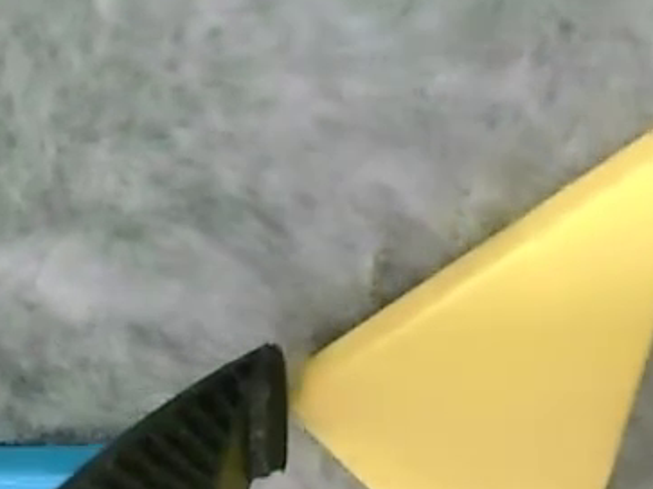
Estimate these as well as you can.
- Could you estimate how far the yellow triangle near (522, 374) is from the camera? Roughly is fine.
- roughly 12 centimeters
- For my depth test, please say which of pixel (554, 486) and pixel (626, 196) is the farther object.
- pixel (554, 486)
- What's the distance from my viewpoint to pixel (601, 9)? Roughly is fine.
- roughly 10 centimeters
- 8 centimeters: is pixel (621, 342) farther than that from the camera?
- yep
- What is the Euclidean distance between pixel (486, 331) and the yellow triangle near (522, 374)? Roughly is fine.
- roughly 1 centimeter
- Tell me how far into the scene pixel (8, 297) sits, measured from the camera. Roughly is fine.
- roughly 13 centimeters
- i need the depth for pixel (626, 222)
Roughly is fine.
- roughly 11 centimeters
